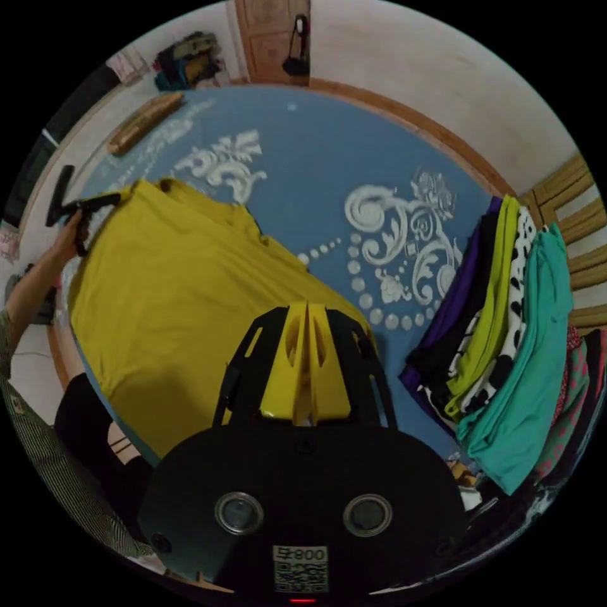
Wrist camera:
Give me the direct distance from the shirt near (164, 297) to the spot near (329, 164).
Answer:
Close to 16.8 inches.
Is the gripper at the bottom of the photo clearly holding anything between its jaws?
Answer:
No, its jaws look nearly closed with nothing clearly held between them.
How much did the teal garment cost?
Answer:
The photo doesn't show what the teal garment cost, so I can't tell.
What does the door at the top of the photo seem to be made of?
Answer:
It seems to be made of wood.
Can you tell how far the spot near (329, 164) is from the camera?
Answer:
Roughly 12.0 inches from the viewpoint.
